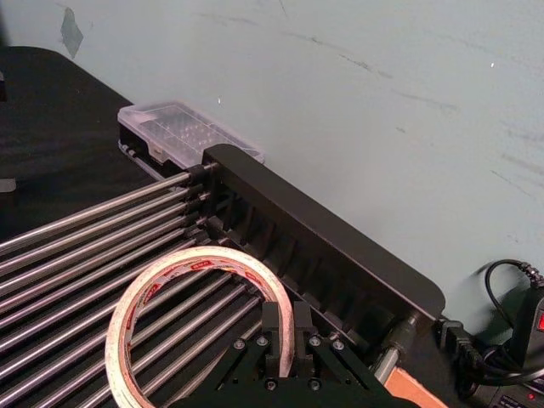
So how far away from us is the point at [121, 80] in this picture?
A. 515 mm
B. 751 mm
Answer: A. 515 mm
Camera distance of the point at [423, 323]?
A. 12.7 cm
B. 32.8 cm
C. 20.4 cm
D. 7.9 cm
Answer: C. 20.4 cm
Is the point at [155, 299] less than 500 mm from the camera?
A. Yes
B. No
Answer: A. Yes
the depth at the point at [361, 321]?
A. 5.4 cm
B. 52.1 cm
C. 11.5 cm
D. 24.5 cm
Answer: D. 24.5 cm
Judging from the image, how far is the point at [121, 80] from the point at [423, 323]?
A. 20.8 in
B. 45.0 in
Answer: A. 20.8 in
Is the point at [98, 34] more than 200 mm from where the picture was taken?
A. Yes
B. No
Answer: A. Yes
